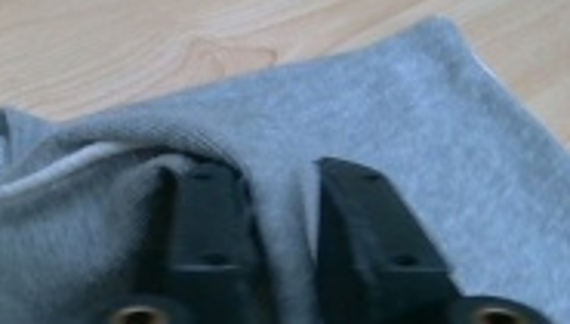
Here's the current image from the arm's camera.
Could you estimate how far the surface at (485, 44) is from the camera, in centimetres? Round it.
~26 centimetres

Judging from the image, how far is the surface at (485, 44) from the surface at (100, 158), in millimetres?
~173 millimetres

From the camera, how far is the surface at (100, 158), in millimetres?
~126 millimetres

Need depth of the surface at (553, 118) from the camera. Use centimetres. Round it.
~24 centimetres

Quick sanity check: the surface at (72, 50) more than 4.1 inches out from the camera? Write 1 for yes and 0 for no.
1

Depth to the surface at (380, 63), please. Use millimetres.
~231 millimetres

